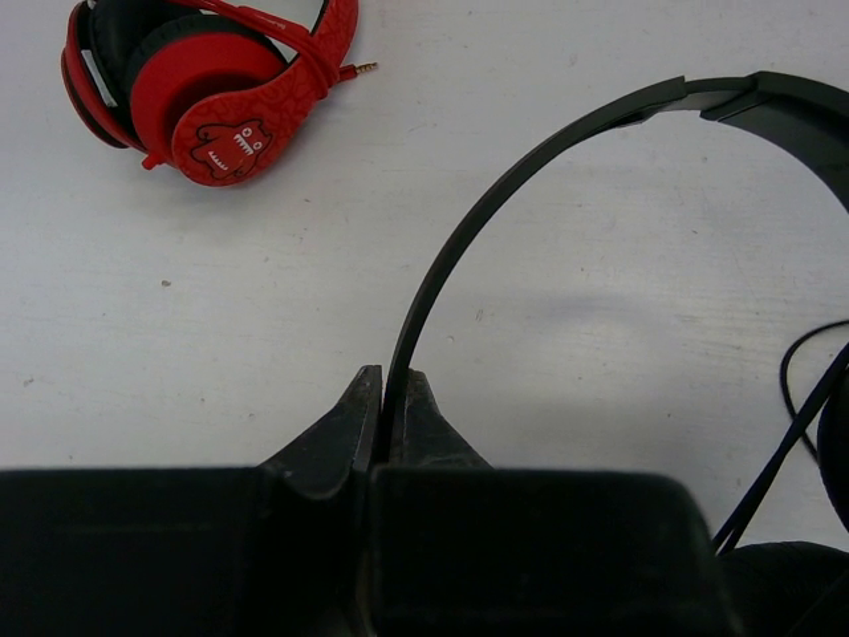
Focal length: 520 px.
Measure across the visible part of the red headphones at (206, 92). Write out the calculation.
True span: about 13.8 cm
Edge pixels: (69, 92), (326, 92)
Apparent span = 326 - 69 = 257 px
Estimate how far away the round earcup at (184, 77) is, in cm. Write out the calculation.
True span: about 7.3 cm
Edge pixels: (133, 118), (246, 28)
Apparent span = sqrt((246 - 133)^2 + (118 - 28)^2) = 144 px
Distance = focal length * true span / apparent span = 520 * 7.3 / 144 = 26.4 cm
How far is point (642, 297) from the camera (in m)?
0.261
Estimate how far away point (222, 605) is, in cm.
3.1
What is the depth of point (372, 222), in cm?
30.3
